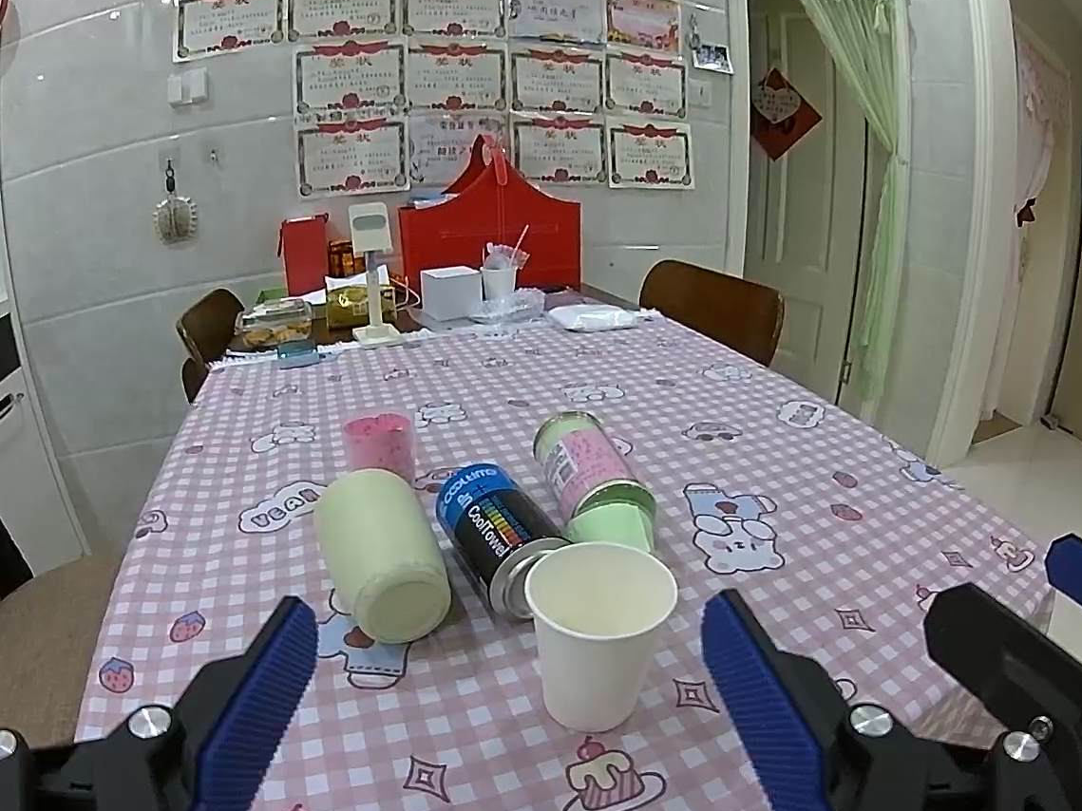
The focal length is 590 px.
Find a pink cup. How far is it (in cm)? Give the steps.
Position in the image: (383, 439)
Edge pixels: (347, 447), (414, 447)
Apparent span = 414 - 347 = 67 px
Actual span ≈ 5.8 cm
Depth = focal length * actual span / apparent span = 590 * 5.8 / 67 = 51.1 cm
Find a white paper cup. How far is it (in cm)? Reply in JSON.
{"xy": [598, 601], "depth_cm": 30.4}
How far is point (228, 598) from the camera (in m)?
0.384
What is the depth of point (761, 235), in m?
2.362
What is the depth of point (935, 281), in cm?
181.7
